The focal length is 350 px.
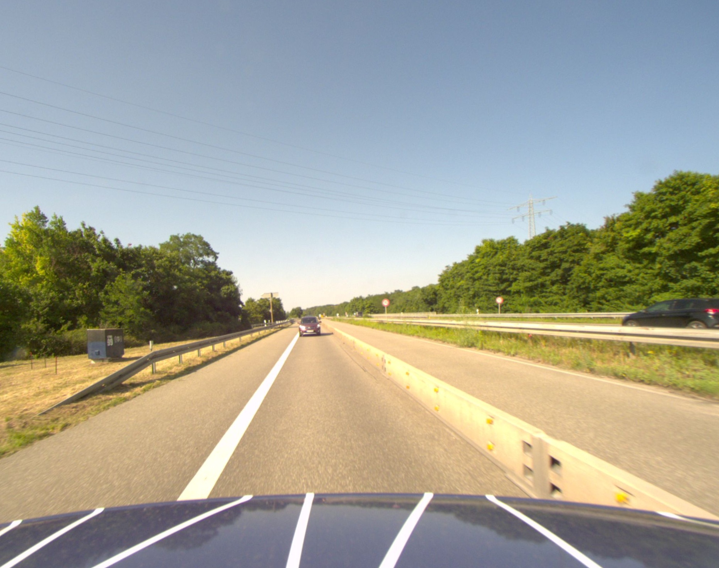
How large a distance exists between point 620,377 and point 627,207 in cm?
2676

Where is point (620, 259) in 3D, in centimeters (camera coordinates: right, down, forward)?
(2077, -171, 3227)

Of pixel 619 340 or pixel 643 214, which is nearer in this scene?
pixel 619 340

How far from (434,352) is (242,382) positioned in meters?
8.39

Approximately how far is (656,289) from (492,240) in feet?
75.6

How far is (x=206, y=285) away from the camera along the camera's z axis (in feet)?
127

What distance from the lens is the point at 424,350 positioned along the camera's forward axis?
15283 millimetres

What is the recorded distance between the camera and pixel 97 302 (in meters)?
24.7

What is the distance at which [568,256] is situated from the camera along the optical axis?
36.3 m

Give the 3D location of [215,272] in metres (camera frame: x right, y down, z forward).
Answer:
(-17.69, -1.42, 40.92)

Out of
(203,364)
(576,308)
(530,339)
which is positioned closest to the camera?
(203,364)

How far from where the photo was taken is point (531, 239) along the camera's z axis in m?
42.8

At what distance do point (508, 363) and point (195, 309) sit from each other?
33.7 m

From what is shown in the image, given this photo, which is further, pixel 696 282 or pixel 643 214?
pixel 643 214

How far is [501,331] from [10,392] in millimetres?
16309

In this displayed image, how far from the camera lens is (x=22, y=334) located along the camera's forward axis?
67.9 ft

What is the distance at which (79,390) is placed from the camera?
24.7 feet

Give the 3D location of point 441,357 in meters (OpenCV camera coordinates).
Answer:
(2.87, 2.71, 13.14)

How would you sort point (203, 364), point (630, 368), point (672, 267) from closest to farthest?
point (630, 368) < point (203, 364) < point (672, 267)

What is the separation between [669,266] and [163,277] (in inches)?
1528

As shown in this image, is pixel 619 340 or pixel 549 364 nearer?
pixel 619 340

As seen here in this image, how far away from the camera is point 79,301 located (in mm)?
24116

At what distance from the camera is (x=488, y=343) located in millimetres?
14973
